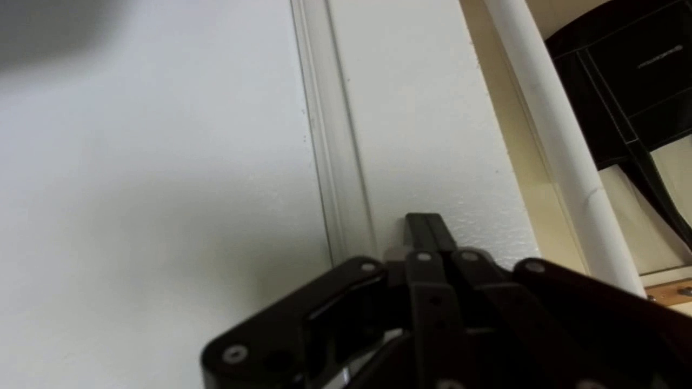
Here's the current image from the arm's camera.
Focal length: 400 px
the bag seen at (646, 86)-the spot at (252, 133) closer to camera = The spot at (252, 133).
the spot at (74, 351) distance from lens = 0.176 m.
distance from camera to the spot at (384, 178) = 0.177 m.
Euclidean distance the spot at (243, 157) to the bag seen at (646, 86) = 0.931 m.
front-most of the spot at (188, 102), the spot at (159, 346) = The spot at (159, 346).
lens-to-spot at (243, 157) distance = 0.203 m.
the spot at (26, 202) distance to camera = 0.199 m.
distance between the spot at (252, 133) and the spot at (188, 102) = 0.041 m.
